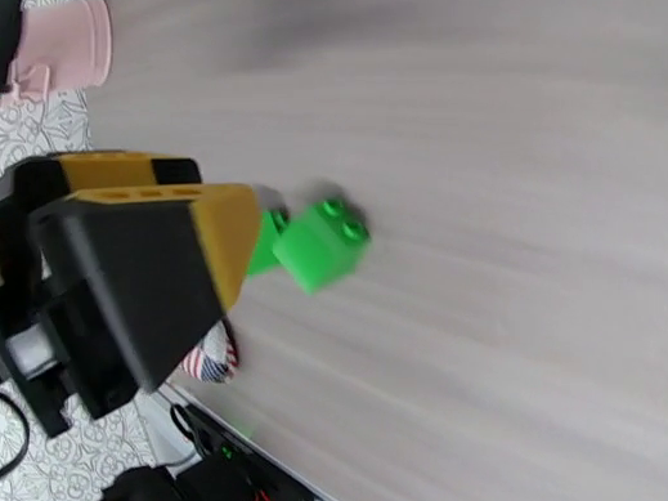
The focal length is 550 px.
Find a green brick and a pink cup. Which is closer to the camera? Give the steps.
Green brick: at (323, 245), depth ≈ 25.7 cm
Pink cup: at (66, 39), depth ≈ 36.2 cm
Depths: 25.7 < 36.2
Closer: green brick
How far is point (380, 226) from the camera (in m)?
0.26
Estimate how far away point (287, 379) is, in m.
0.37
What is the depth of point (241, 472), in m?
0.46
